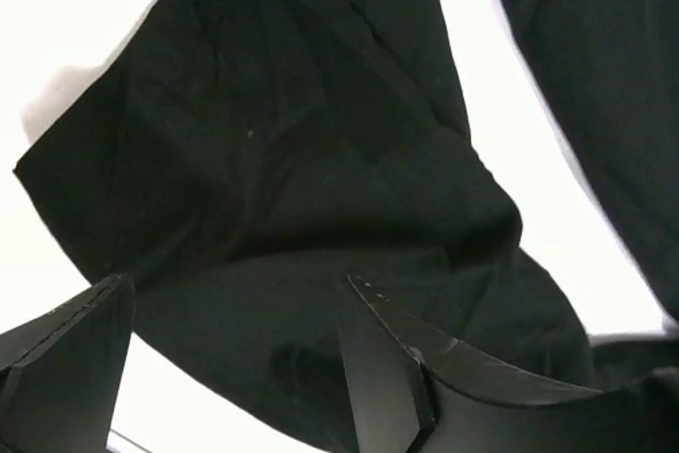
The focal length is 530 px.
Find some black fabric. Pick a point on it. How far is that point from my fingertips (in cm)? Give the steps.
Where the fingertips would meet: at (242, 286), depth ≈ 14.9 cm
Black fabric: at (273, 144), depth ≈ 22.2 cm
Ahead = object depth - fingertip depth = 22.2 - 14.9 = 7.3 cm
Right of the fingertips ≈ 1.0 cm
Down from the fingertips ≈ -5.2 cm
Straight-line distance = √(ahead² + right² + down²) = √(7.3² + 1.0² + (-5.2)²) = 9.0 cm
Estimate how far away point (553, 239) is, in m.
0.268
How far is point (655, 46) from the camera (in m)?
0.223
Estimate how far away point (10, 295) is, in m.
0.234
